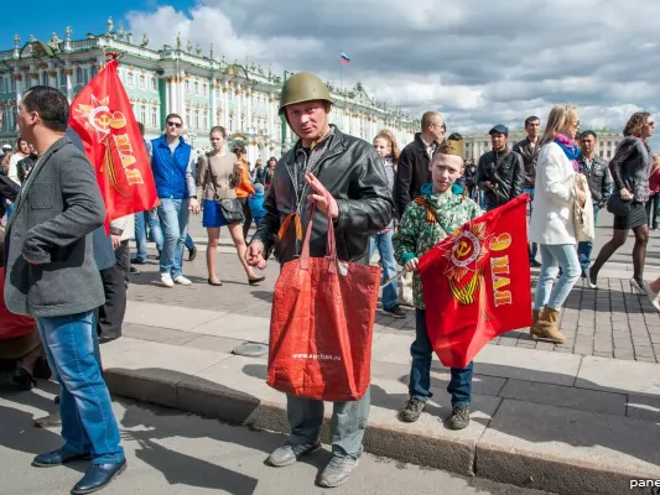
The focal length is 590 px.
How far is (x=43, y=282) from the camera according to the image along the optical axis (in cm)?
307

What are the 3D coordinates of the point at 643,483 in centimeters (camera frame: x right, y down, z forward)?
(156, 117, 289)

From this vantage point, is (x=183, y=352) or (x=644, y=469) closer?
(x=644, y=469)

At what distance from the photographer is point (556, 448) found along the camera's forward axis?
318 cm

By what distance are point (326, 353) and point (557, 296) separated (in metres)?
3.16

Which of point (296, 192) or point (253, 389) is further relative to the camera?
point (253, 389)

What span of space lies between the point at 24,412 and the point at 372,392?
2546mm

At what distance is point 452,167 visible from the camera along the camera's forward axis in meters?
3.59

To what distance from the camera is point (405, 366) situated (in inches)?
183

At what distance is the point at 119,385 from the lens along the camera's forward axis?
463 centimetres

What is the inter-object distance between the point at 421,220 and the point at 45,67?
87659 mm

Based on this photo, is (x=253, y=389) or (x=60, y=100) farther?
(x=253, y=389)

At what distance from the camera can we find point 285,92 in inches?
119

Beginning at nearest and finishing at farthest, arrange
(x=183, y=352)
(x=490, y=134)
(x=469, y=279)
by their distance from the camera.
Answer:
1. (x=469, y=279)
2. (x=183, y=352)
3. (x=490, y=134)

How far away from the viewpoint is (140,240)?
10.3 m

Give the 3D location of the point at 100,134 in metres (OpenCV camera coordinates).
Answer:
(-2.04, -1.01, 5.27)

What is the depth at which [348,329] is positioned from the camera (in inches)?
110

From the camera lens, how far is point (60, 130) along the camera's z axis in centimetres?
328

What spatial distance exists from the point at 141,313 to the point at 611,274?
6.70m

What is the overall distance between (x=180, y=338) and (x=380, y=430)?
2.67 meters

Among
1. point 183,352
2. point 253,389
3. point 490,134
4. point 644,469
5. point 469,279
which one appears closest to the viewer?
point 644,469

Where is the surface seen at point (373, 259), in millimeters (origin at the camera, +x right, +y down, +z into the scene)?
(778, 211, 10486)

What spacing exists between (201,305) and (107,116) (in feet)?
8.26
